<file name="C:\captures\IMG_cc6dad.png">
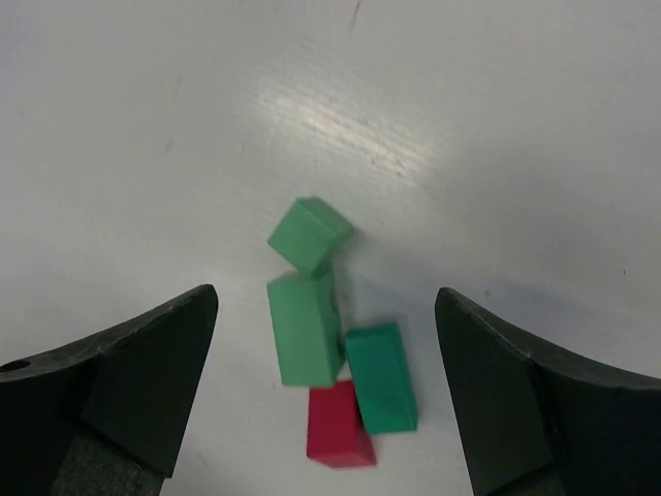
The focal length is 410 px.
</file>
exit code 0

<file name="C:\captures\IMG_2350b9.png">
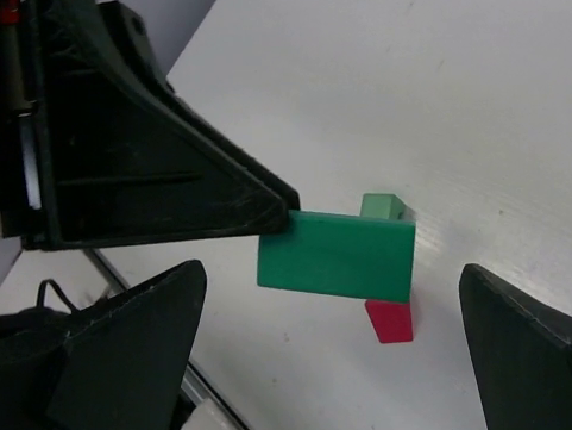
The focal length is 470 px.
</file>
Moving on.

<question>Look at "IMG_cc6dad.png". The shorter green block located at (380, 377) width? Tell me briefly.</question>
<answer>It's about 1.2 inches across.</answer>
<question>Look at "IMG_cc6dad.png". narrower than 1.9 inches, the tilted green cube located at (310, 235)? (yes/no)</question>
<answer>yes</answer>
